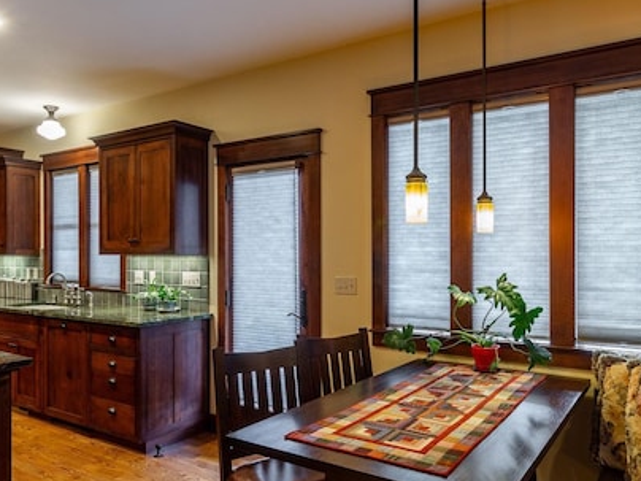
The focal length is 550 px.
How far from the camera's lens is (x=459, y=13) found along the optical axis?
3201 millimetres

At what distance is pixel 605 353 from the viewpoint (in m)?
2.63

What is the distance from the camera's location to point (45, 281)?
5.40 metres

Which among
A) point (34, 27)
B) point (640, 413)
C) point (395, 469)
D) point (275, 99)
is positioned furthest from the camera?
point (275, 99)

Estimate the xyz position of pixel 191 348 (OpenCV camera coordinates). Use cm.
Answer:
(-98, 82, 406)

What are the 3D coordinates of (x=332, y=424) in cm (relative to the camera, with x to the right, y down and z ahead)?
(4, 63, 184)

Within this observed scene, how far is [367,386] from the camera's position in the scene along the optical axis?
2.40 meters

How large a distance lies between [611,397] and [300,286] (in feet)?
6.71

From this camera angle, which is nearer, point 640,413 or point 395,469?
point 395,469

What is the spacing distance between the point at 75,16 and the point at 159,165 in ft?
4.02

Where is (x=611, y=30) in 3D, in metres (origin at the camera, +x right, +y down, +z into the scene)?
(1.44, -1.03, 2.83)

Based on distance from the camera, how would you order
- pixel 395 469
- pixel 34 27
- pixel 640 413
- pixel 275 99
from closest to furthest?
pixel 395 469, pixel 640 413, pixel 34 27, pixel 275 99

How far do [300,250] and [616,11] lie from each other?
7.29ft

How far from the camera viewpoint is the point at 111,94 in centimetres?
458

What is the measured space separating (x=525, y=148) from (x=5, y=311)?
13.8 ft

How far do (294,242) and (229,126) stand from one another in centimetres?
107

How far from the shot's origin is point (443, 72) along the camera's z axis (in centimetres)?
326

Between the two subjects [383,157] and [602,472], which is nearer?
[602,472]

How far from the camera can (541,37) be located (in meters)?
3.00

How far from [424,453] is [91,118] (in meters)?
4.60

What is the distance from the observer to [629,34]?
9.15ft

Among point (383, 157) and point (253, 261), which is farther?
point (253, 261)

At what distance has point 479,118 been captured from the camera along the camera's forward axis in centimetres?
317
